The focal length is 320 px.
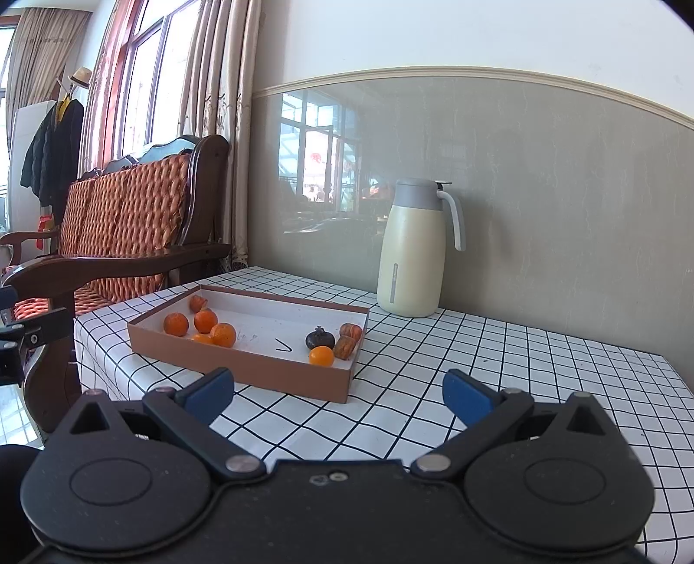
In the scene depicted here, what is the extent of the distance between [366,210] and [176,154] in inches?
26.76

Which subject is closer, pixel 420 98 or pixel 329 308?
pixel 329 308

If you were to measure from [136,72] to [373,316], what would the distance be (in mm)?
2275

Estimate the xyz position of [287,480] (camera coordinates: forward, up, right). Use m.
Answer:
(0.052, -0.034, -0.010)

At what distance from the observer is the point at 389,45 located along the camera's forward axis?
65.5 cm

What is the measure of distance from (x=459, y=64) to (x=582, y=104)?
30.8 cm

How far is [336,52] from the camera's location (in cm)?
73.0

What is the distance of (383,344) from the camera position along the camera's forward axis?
52.2 centimetres

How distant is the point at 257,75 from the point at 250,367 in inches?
38.19

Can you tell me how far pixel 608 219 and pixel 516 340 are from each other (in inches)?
13.69

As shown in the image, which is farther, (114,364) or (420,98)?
(420,98)

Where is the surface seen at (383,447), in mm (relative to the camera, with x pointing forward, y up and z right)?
(293, -151, 44)

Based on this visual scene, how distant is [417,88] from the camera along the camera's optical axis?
2.114ft

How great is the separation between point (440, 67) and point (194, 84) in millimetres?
811

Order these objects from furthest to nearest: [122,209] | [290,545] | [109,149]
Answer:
[109,149]
[122,209]
[290,545]

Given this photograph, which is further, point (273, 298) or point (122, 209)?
point (122, 209)

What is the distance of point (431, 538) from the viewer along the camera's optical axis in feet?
0.123

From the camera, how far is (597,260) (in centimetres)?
53.2

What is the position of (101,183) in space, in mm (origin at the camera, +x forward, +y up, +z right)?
(1197, 549, -1163)

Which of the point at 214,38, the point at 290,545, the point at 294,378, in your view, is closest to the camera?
the point at 290,545

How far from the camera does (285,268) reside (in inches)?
37.46

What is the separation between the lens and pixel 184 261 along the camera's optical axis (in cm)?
79.6

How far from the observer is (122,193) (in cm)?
106.0
